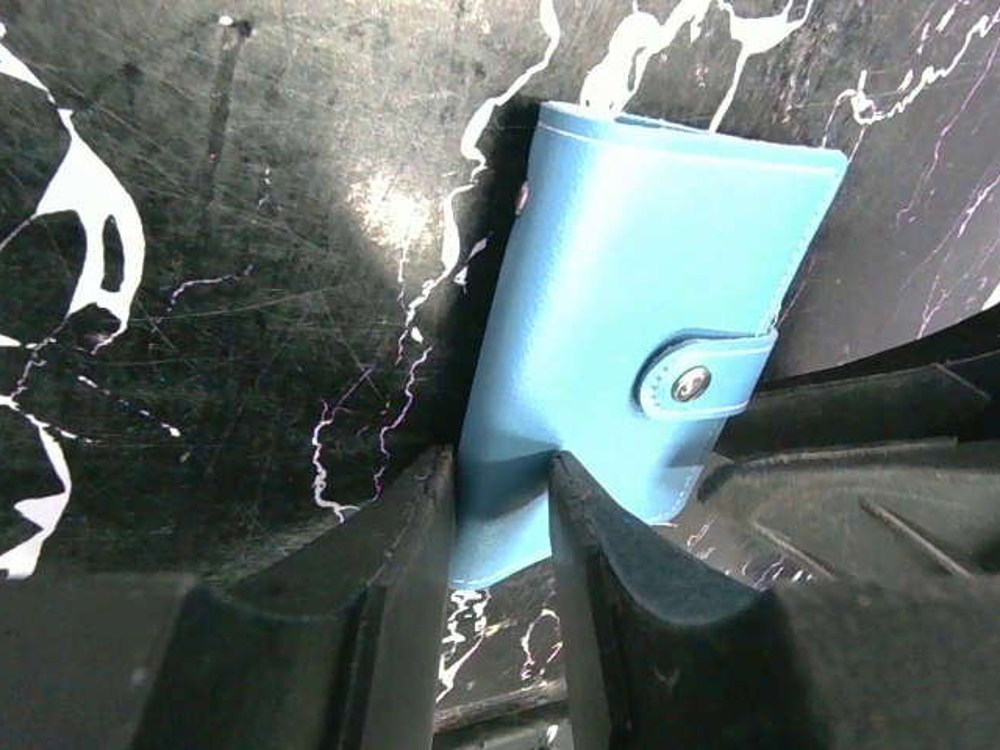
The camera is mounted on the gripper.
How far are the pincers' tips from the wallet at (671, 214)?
2.5 inches.
